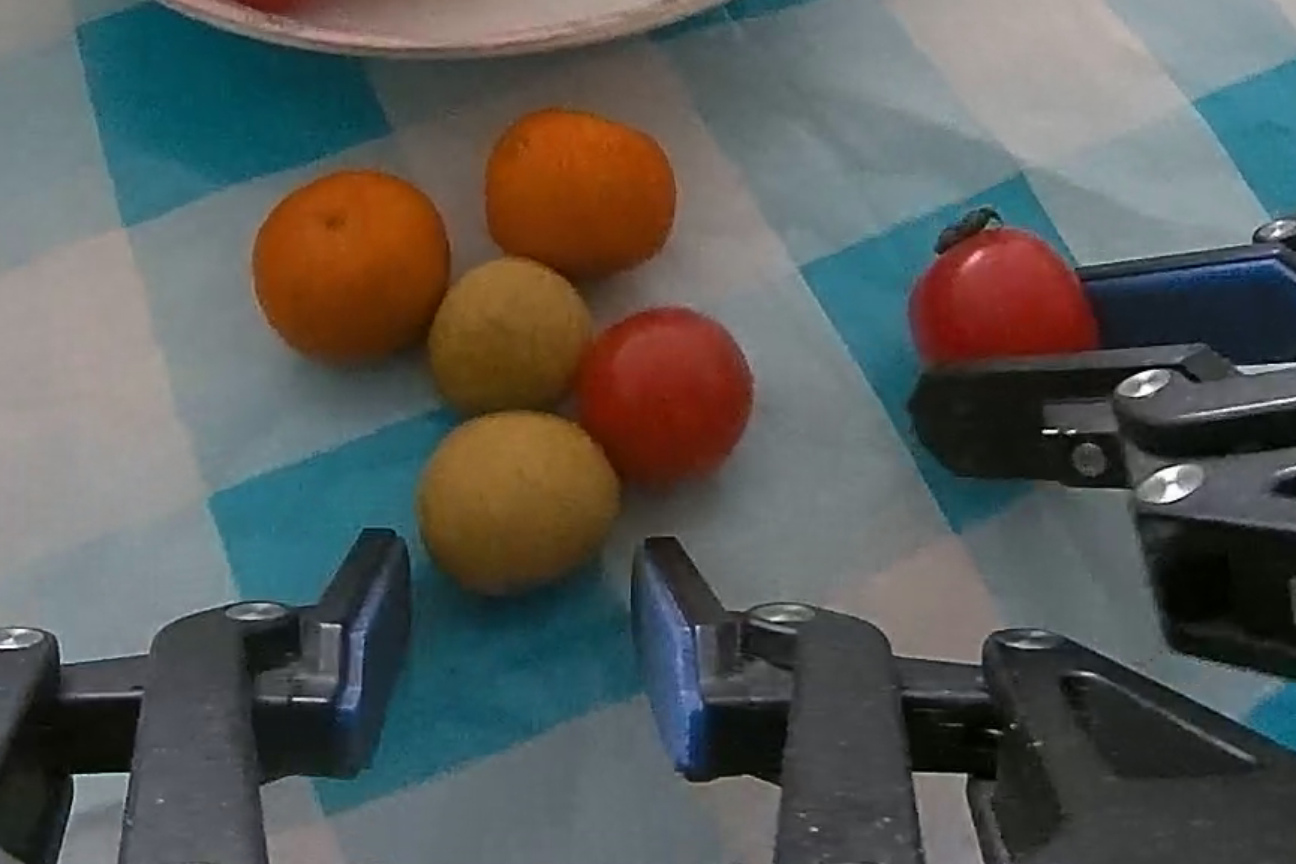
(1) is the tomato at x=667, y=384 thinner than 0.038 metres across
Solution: Yes
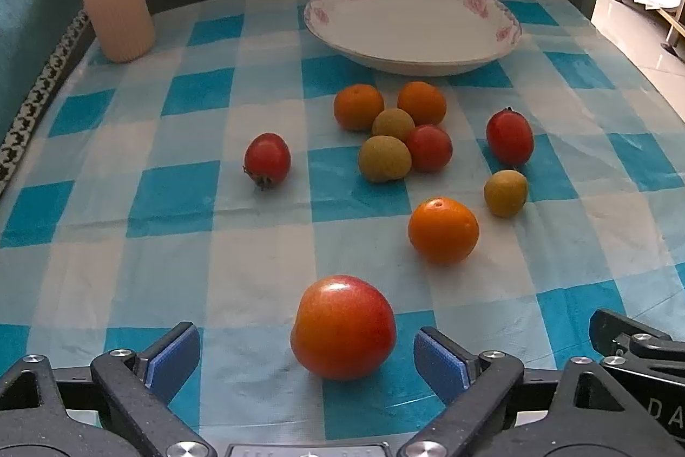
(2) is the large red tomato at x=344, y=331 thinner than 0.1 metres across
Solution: Yes
